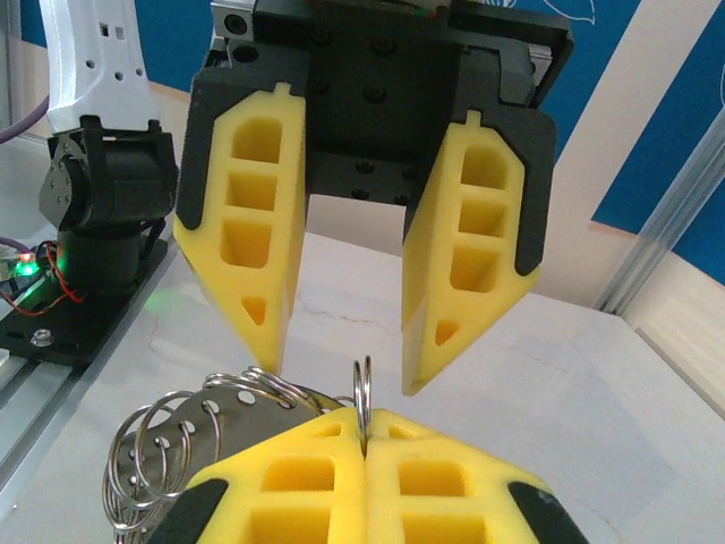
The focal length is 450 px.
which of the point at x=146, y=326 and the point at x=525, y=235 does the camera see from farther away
Looks like the point at x=146, y=326.
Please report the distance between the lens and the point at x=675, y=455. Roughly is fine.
Its depth is about 47 cm.
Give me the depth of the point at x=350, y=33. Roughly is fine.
11 cm or so.
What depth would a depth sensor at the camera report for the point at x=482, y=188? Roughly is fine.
Estimated at 10 cm.
